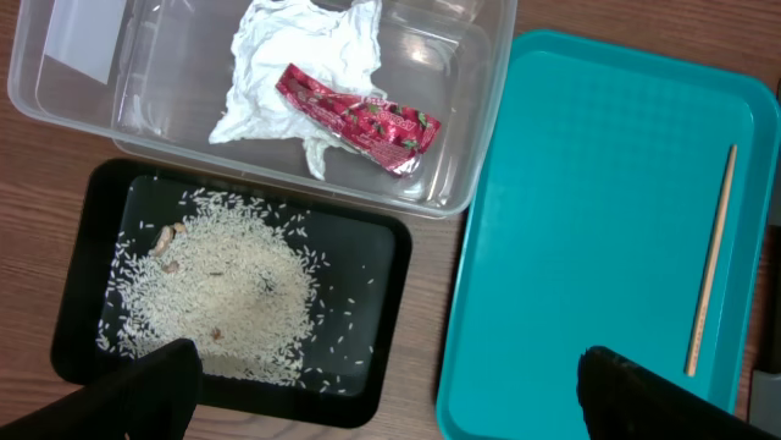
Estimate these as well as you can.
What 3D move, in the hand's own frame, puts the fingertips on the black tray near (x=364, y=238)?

Left by 1.0 inches / down by 4.2 inches / forward by 10.2 inches

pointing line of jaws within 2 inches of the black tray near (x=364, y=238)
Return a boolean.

False

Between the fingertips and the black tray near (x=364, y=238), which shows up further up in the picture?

The black tray near (x=364, y=238)

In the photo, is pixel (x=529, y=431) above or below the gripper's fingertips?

Below

